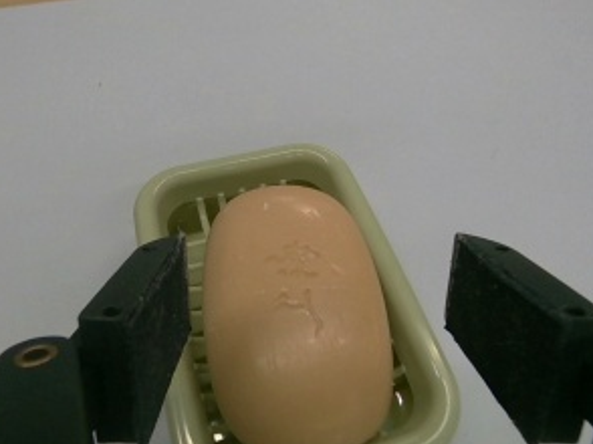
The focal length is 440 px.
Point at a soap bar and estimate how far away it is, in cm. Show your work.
Pixel: (299, 313)
Opposite edges: (205, 333), (385, 310)
Span in pixels = sqrt((385 - 205)^2 + (333 - 310)^2) = 181 px
Real span ≈ 5.3 cm
Distance from the camera = focal length * real span / span in pixels = 440 * 5.3 / 181 = 12.9 cm
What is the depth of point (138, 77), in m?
0.24
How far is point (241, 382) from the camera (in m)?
0.12
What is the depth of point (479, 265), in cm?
8.5
